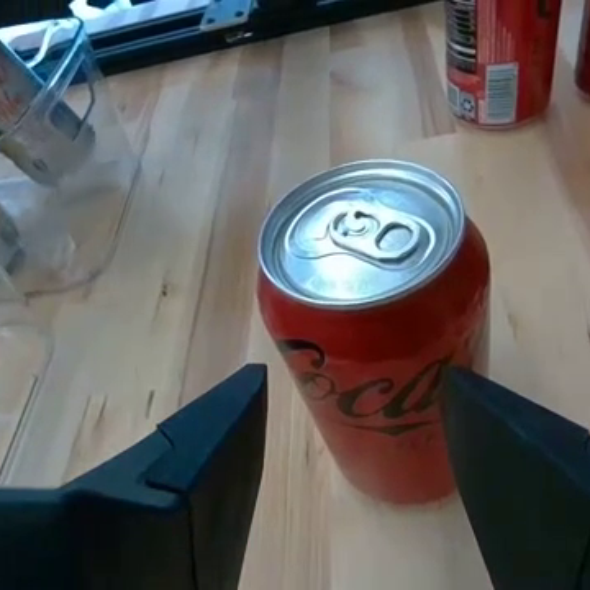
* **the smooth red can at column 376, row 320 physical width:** 57 mm
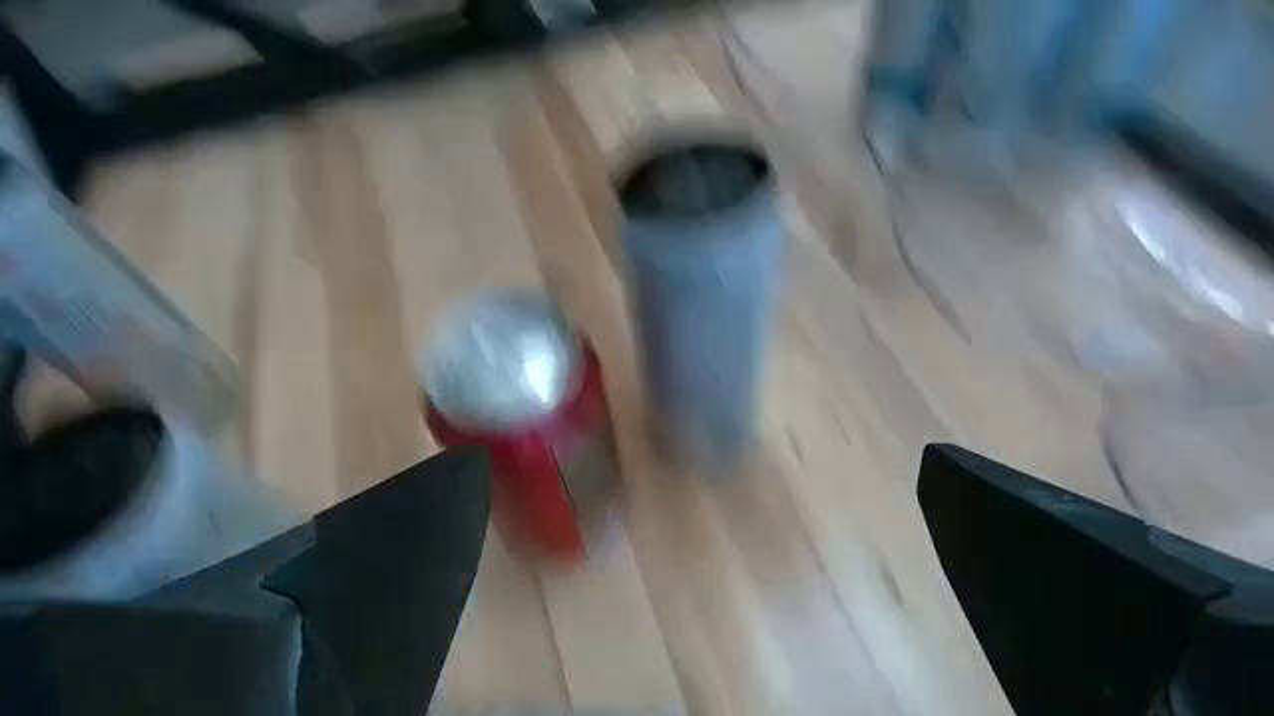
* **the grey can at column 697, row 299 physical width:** 51 mm
